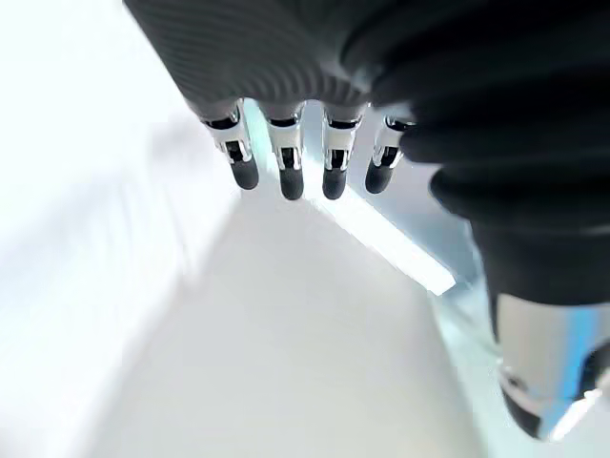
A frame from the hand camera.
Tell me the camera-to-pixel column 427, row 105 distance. 2.5 inches
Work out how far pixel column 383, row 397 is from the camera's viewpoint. 37.5 inches
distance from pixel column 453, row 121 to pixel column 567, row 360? 4.4 inches
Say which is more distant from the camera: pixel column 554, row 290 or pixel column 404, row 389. Pixel column 404, row 389
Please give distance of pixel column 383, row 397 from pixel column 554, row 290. 39.5 inches
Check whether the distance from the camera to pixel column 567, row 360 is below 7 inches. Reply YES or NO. YES
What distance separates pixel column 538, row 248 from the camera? 2.8 inches
